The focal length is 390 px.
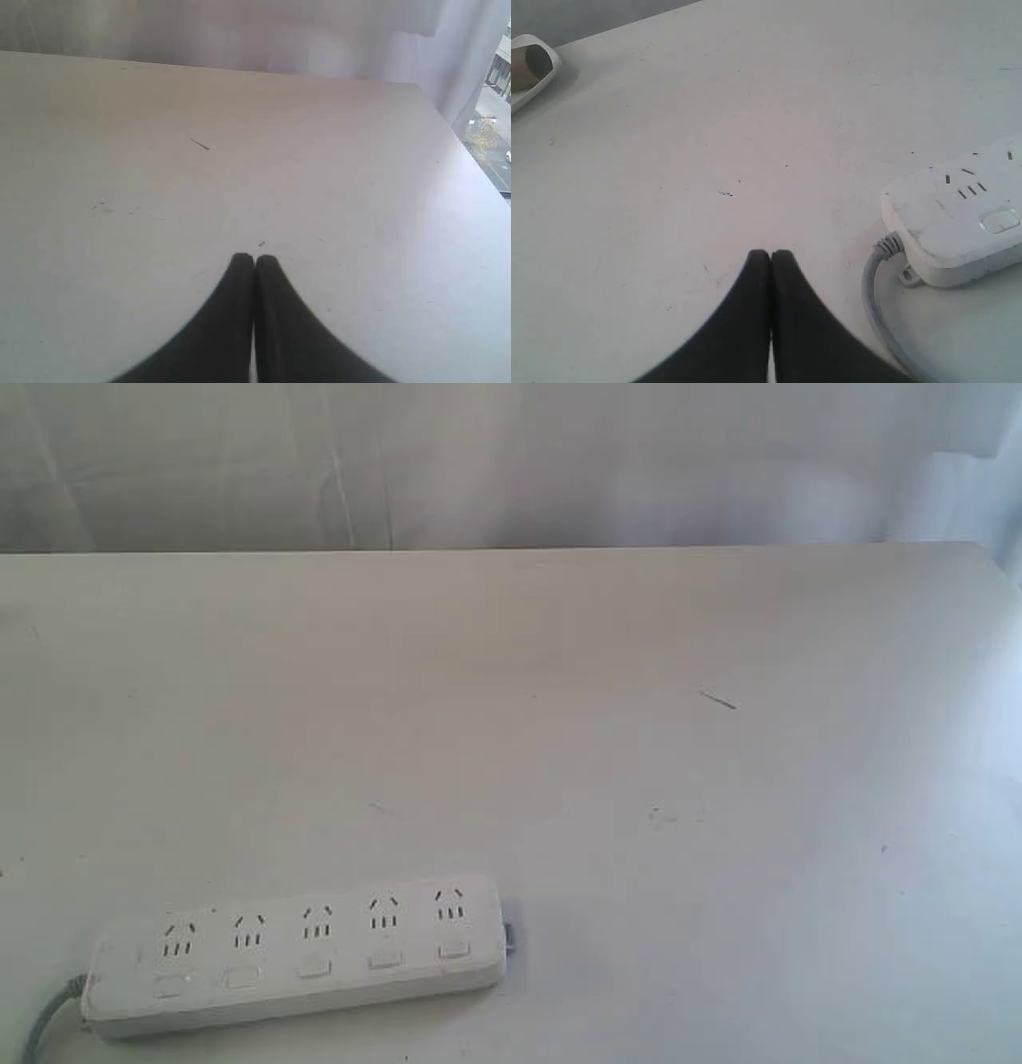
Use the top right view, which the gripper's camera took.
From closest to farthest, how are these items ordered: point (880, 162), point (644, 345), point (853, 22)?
1. point (644, 345)
2. point (880, 162)
3. point (853, 22)

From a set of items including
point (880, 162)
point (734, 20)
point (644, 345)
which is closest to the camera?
point (644, 345)

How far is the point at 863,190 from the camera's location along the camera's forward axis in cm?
27.9

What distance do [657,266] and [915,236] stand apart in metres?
0.174

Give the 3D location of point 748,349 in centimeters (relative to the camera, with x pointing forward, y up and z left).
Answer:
(6.9, -3.1, 0.3)

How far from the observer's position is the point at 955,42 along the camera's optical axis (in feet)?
1.252

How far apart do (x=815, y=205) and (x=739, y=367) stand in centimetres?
22.2

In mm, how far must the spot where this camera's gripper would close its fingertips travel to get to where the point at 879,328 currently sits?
113

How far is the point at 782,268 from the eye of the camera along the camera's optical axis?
10.2cm

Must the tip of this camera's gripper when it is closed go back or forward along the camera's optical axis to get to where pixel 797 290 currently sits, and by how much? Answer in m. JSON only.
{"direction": "back", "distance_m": 0.028}

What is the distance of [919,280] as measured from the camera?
217mm

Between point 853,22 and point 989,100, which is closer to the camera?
point 989,100

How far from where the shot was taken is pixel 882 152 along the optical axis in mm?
302

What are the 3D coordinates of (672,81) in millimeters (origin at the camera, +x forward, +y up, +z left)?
(476, 111, 112)

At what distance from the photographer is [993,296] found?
20.5cm

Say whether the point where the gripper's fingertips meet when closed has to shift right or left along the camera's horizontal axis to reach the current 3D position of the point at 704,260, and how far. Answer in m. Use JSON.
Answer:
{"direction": "left", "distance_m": 0.044}

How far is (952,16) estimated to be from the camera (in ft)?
1.370

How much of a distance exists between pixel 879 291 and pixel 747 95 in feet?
0.831

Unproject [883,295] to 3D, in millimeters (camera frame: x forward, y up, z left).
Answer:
(220, -68, -66)

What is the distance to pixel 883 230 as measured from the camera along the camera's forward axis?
25.2 cm

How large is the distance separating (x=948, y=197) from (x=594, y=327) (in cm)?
23.1

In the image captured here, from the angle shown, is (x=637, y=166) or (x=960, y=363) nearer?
(x=960, y=363)

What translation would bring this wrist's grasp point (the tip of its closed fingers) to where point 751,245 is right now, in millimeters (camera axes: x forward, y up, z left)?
(152, -18, 11)

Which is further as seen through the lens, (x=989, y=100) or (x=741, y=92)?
(x=741, y=92)

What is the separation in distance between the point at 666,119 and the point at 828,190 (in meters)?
0.211

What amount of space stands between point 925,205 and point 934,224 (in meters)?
0.013

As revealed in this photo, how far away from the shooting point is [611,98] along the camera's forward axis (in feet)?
1.590
